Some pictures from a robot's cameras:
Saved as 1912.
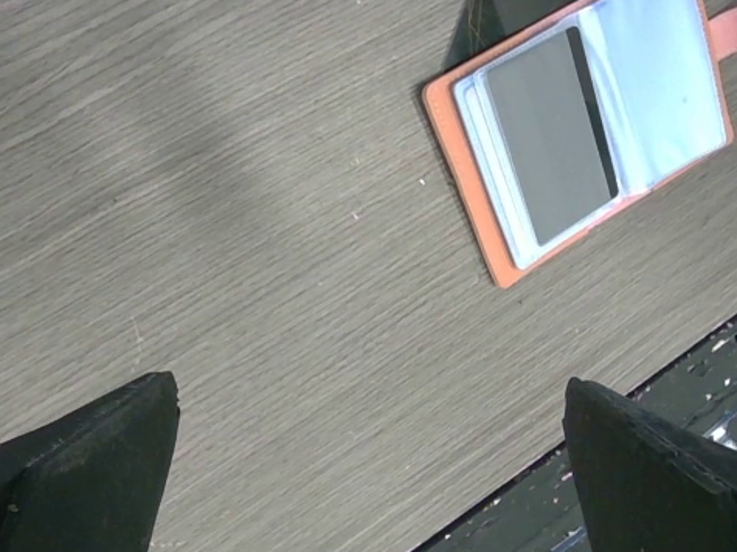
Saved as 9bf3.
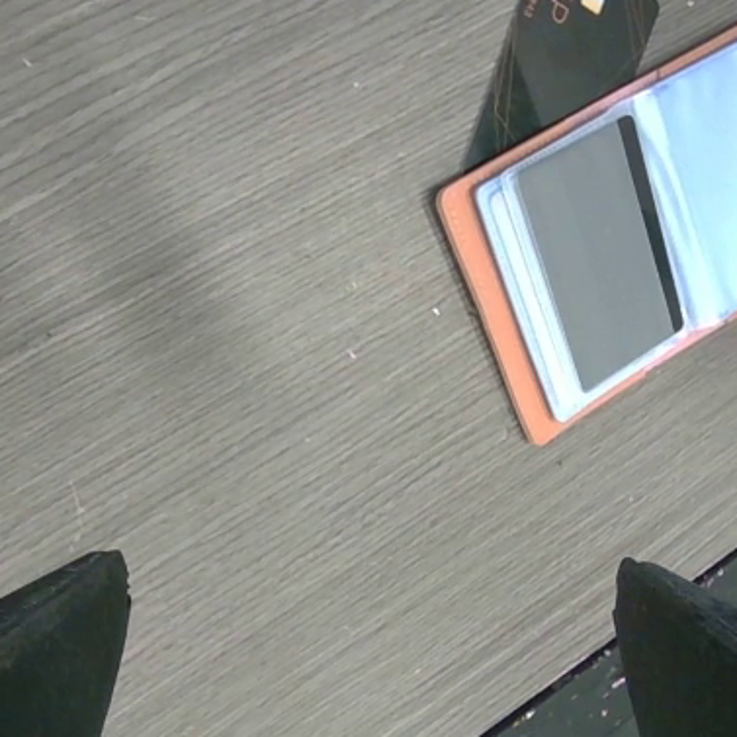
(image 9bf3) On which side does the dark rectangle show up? Right.
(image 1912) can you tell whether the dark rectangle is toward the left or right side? Right.
